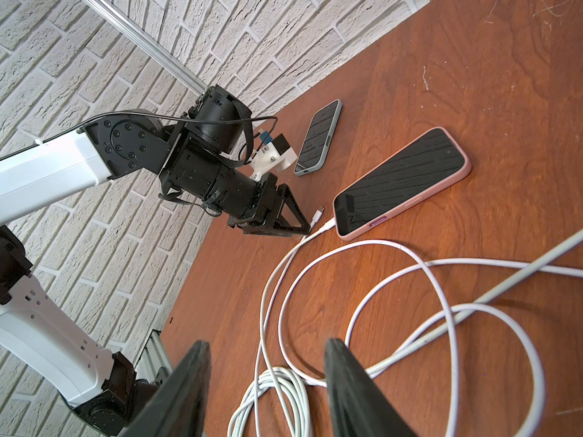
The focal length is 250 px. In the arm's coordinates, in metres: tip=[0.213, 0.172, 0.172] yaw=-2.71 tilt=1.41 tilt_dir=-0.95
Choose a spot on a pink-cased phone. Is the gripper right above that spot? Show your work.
Pink-cased phone: pixel (462, 172)
Where the gripper would land: (448, 423)
Offset right in the picture ~ 0.102 m
Offset up in the picture ~ 0.166 m
Picture right, in the arm's axes = (cos(yaw), sin(yaw)) = (cos(-2.71), sin(-2.71)) = (-0.908, -0.418)
Picture up, in the arm's axes = (-sin(yaw), cos(yaw)) = (0.418, -0.908)
Move = offset right * picture right + offset up * picture up = 0.102 * (-0.908, -0.418) + 0.166 * (0.418, -0.908) = (-0.023, -0.193) m
New position = tip + move = (0.213, 0.172) + (-0.023, -0.193) = (0.190, -0.021) m
Distance to move = sqrt((-0.023)**2 + (-0.193)**2) = 0.194 m
Lined up (within 0.02 m)? 0.194 >= 0.02, so no
